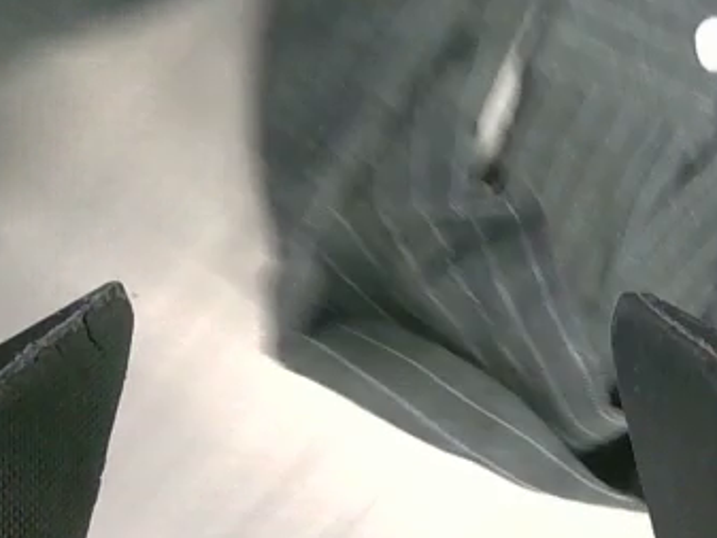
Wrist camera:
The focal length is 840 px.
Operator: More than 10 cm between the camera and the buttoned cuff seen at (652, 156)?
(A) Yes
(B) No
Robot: A
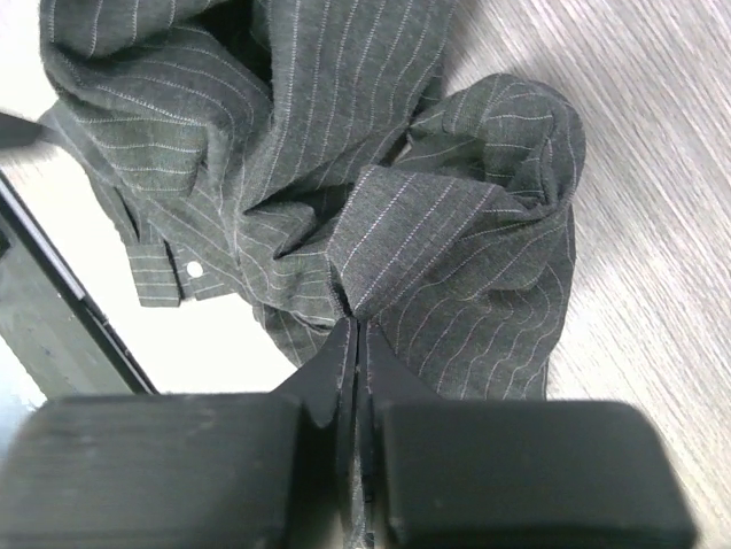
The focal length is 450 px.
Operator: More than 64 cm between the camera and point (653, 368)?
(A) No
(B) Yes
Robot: A
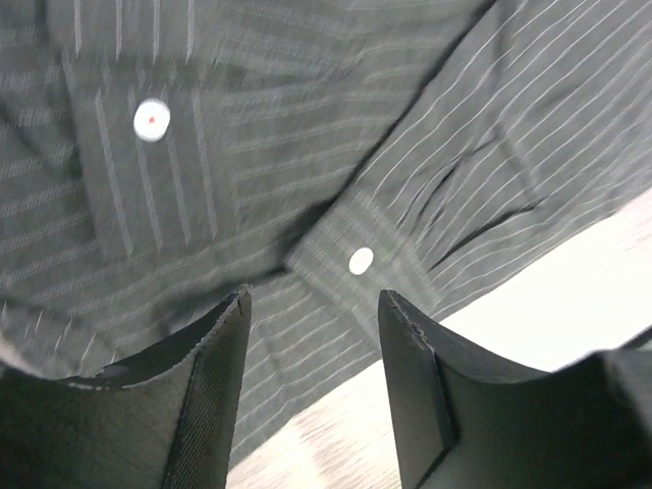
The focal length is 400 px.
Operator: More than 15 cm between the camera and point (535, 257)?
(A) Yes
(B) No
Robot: A
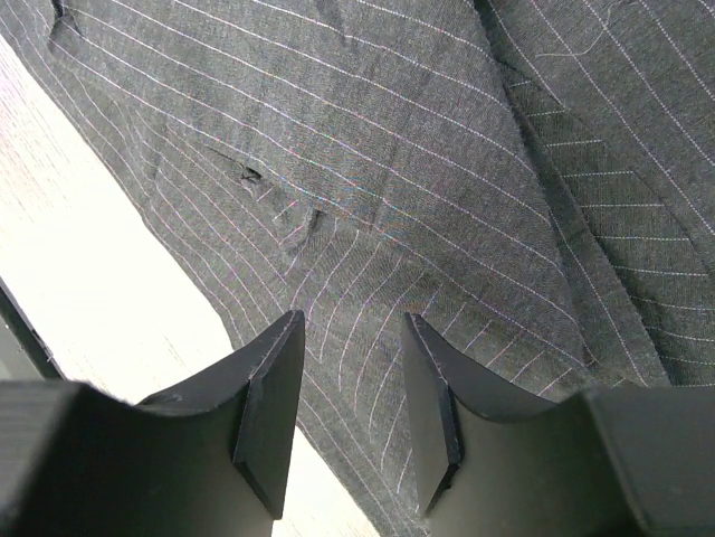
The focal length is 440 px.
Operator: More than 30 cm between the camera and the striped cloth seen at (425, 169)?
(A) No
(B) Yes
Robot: A
